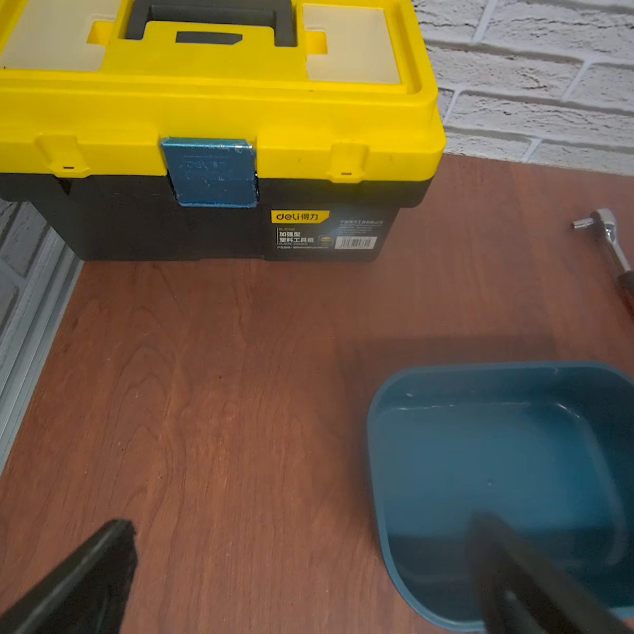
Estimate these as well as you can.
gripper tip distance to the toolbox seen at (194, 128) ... 10.1 inches
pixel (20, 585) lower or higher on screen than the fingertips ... lower
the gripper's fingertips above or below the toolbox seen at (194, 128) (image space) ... below
